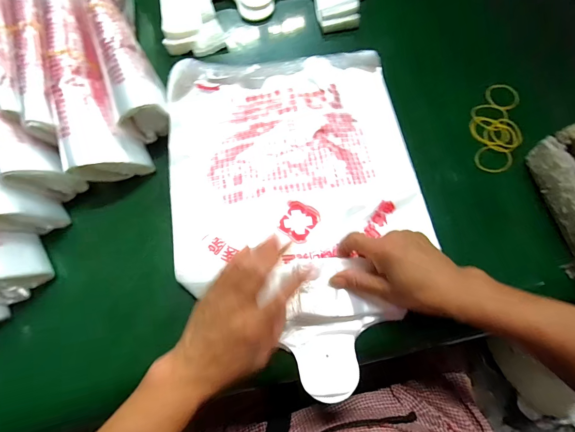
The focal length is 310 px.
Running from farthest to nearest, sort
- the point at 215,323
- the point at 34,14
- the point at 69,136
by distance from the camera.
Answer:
the point at 34,14
the point at 69,136
the point at 215,323

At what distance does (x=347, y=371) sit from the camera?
0.300 meters

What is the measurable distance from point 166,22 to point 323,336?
1.597 ft

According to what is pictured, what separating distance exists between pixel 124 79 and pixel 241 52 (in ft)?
0.618

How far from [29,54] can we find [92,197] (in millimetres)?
182

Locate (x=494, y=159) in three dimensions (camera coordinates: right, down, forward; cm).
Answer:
(26.7, -7.3, 40.3)

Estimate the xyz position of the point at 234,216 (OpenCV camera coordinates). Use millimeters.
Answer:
(-64, 0, 373)

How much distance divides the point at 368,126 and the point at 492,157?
16.4 cm

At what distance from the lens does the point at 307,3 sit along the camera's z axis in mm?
505

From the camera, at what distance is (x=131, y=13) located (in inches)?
19.05

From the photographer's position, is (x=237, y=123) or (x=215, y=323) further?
(x=237, y=123)

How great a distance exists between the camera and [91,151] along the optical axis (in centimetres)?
35.9

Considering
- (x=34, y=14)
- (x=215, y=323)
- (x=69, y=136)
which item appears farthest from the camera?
(x=34, y=14)

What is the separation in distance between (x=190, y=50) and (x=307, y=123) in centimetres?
22.5

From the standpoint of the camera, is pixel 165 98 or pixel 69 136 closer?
pixel 69 136

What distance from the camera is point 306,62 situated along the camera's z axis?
0.434 metres

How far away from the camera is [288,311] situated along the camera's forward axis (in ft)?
1.075

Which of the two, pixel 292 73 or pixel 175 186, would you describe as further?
pixel 292 73

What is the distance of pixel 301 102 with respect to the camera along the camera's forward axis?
0.419m

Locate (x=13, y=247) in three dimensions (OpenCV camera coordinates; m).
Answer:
(-0.289, 0.033, 0.329)

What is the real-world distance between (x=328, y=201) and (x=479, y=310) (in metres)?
0.186

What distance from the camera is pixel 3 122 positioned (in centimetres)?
33.6

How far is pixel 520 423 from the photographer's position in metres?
0.852
